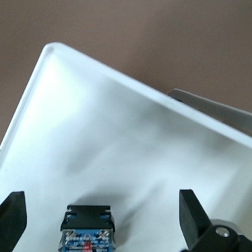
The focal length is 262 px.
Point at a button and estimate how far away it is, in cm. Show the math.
Position in the image: (87, 238)
Edges: (61, 232), (114, 232)
Size in the image = 114 - 61 = 53 px
Actual size: about 3.6 cm
Distance = focal length * actual size / size in the image = 262 * 3.6 / 53 = 17.8 cm
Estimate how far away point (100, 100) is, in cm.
17.8
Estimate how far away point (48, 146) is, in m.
0.18
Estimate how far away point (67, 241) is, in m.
0.17
